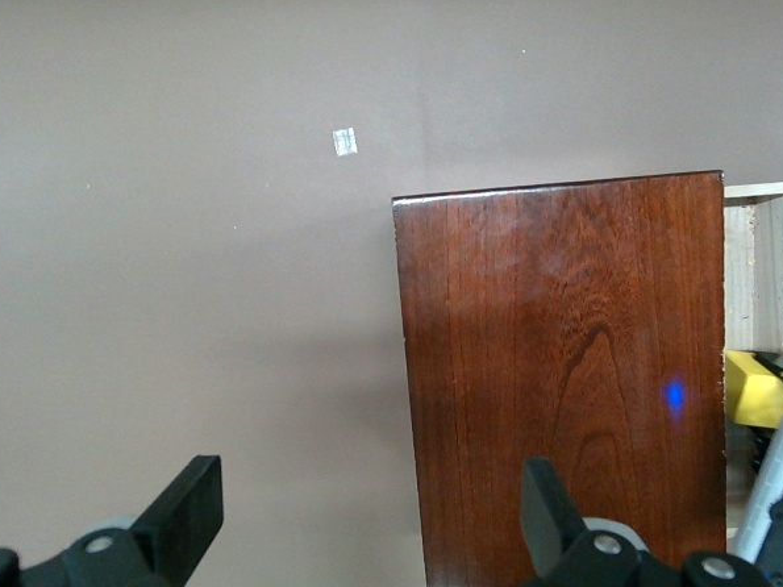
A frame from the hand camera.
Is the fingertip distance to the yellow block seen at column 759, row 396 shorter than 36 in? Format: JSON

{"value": true}

